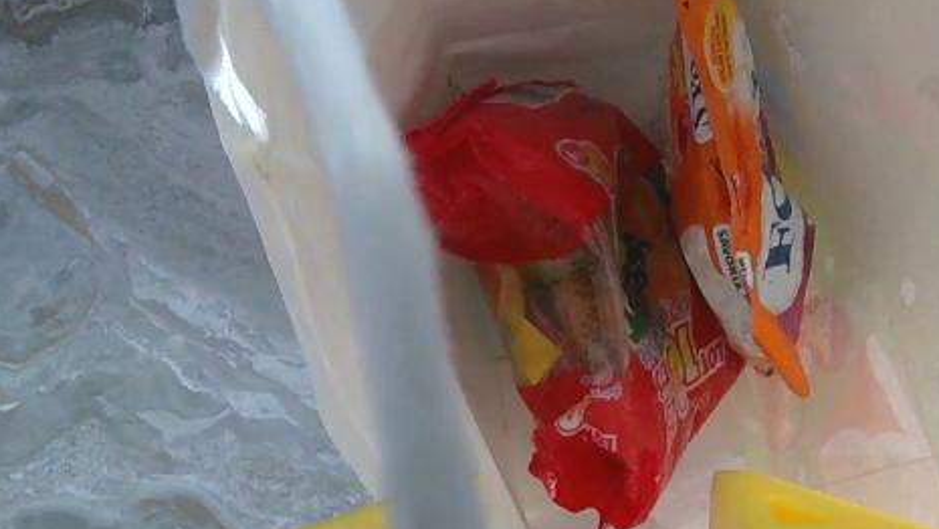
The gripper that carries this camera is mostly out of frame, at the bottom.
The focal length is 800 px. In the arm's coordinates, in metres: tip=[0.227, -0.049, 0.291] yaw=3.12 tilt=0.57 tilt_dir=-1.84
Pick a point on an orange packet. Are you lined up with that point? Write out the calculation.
Orange packet: pixel (744, 231)
Where the gripper would land: (511, 368)
Gap right in the image ≈ 0.066 m
Gap up in the image ≈ 0.045 m
Image right, in the arm's axes = (cos(yaw), sin(yaw)) = (cos(3.12), sin(3.12)) = (-1.000, 0.022)
Image up, in the arm's axes = (-sin(yaw), cos(yaw)) = (-0.022, -1.000)
Move = gap right × image right + gap up × image up = 0.066 × (-1.000, 0.022) + 0.045 × (-0.022, -1.000) = (-0.067, -0.044) m
Goal = tip + move = (0.227, -0.049) + (-0.067, -0.044) = (0.160, -0.093) m
Length of the move = √((-0.067)² + (-0.044)²) = 0.080 m
Lined up (within 0.02 m)? 0.080 ≥ 0.02, so no
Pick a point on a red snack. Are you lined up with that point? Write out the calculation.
Red snack: pixel (542, 184)
Where the gripper would land: (511, 368)
Gap right in the image ≈ 0.007 m
Gap up in the image ≈ 0.061 m
Image right, in the arm's axes = (cos(yaw), sin(yaw)) = (cos(3.12), sin(3.12)) = (-1.000, 0.022)
Image up, in the arm's axes = (-sin(yaw), cos(yaw)) = (-0.022, -1.000)
Move = gap right × image right + gap up × image up = 0.007 × (-1.000, 0.022) + 0.061 × (-0.022, -1.000) = (-0.008, -0.061) m
Goal = tip + move = (0.227, -0.049) + (-0.008, -0.061) = (0.219, -0.110) m
Length of the move = √((-0.008)² + (-0.061)²) = 0.062 m
Lined up (within 0.02 m)? 0.062 ≥ 0.02, so no
